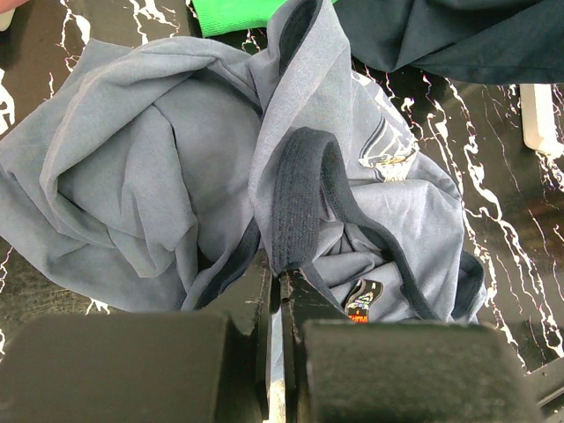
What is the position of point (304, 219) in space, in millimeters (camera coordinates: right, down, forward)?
(7, 2, 116)

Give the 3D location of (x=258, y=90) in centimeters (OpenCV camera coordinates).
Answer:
(-1.2, -6.0, 16.6)

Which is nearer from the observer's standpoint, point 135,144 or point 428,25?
point 135,144

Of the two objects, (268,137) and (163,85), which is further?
(163,85)

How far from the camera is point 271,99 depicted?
0.128 meters

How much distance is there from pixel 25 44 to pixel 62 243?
16.0 centimetres

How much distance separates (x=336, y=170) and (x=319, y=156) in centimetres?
4.4

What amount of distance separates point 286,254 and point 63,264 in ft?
0.506

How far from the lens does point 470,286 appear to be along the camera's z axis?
29.3 centimetres

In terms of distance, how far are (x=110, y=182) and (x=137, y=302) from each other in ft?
0.255

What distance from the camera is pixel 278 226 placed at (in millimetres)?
113

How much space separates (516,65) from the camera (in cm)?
29.9

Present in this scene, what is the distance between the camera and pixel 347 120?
0.544 ft

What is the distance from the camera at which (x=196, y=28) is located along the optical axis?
29.8 cm

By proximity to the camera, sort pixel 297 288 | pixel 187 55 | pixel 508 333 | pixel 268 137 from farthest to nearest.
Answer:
pixel 508 333 > pixel 187 55 > pixel 268 137 > pixel 297 288

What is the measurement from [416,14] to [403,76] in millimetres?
60

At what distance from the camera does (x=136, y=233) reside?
0.179 metres

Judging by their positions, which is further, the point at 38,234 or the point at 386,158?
the point at 386,158

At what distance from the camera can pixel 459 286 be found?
0.967 feet

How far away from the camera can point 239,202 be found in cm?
18.1

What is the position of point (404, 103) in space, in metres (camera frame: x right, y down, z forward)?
(0.127, -0.117, 0.359)

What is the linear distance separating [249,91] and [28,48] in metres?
0.189

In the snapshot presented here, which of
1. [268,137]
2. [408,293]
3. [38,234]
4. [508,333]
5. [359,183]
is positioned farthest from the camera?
[508,333]
